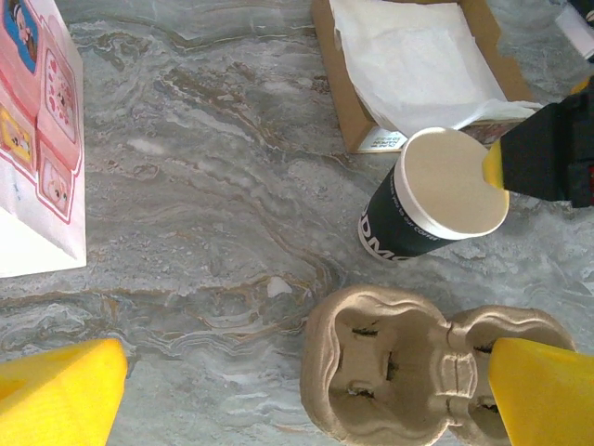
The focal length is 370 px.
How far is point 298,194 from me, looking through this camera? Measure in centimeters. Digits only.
36.0

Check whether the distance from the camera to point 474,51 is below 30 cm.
nope

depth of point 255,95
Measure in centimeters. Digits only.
39.0

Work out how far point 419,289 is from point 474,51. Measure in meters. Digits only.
0.318

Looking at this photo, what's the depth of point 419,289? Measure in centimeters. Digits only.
35.5

